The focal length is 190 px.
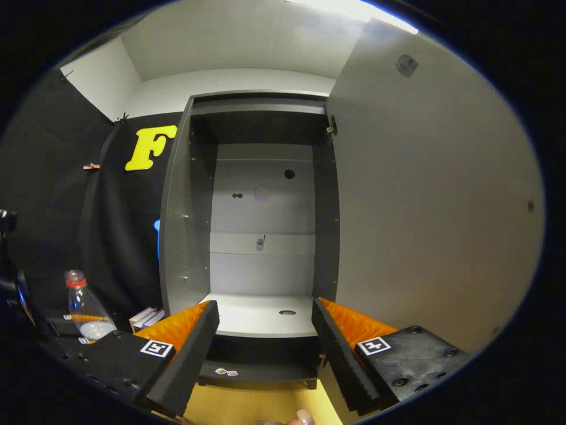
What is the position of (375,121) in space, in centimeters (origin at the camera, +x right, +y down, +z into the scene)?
(14.6, -15.7, 23.5)

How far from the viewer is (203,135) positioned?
0.484 meters

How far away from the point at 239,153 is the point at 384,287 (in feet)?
2.107

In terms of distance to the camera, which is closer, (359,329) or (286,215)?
(359,329)

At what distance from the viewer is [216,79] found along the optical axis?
1.024 meters

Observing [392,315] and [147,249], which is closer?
[392,315]

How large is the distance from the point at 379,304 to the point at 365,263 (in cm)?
8.0

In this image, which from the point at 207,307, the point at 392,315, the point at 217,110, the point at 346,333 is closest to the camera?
the point at 346,333

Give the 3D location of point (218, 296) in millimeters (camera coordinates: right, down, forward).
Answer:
(-206, 314, 536)

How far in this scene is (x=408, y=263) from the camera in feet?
0.591

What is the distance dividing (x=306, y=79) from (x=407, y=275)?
64.29 inches

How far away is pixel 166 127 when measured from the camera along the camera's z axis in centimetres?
82.3

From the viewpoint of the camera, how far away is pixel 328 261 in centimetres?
47.7

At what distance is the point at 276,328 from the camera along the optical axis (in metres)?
0.355

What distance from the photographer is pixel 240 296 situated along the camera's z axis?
1.853 ft

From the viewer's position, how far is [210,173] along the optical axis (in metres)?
0.574

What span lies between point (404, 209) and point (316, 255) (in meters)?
0.441

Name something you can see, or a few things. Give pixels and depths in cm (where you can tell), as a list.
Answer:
- white shelf (257, 315): 42.3 cm
- bottle (83, 307)
- cabinet (263, 235): 61.6 cm
